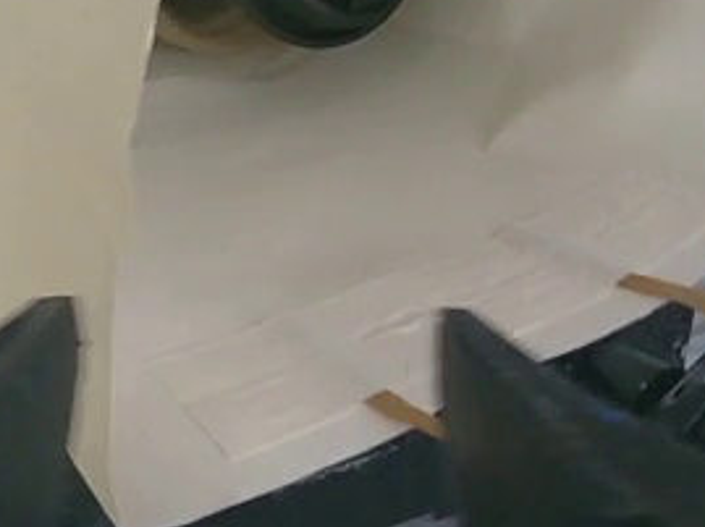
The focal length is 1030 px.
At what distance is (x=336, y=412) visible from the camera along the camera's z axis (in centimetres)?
21.8

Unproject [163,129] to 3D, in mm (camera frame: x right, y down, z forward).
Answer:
(-66, -47, 354)

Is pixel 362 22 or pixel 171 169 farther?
pixel 362 22

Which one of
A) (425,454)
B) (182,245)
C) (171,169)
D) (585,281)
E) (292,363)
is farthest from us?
(425,454)

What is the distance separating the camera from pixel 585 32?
0.33m

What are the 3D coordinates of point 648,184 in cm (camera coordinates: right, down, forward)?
(8.1, -2.2, 28.9)

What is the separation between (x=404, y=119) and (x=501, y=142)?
3.8 cm

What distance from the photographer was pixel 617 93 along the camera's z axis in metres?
0.31

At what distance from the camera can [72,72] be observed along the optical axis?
0.17m

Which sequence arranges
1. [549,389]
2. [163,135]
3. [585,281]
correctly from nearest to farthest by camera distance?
[549,389] → [585,281] → [163,135]

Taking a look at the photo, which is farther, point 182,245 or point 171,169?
point 171,169

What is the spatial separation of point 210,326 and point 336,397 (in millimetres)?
41

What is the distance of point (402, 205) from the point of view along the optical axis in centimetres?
30.1

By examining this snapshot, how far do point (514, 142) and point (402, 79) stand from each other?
0.06 meters

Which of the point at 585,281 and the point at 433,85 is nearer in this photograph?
the point at 585,281

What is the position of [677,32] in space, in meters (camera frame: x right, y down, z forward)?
(0.093, -0.067, 0.301)

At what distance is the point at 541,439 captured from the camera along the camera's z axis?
96 millimetres

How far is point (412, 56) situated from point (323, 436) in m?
0.20

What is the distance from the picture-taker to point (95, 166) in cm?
16.1

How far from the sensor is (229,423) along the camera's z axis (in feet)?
0.71

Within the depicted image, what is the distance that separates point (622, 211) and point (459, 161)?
0.192 feet

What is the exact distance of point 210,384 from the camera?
0.744 ft
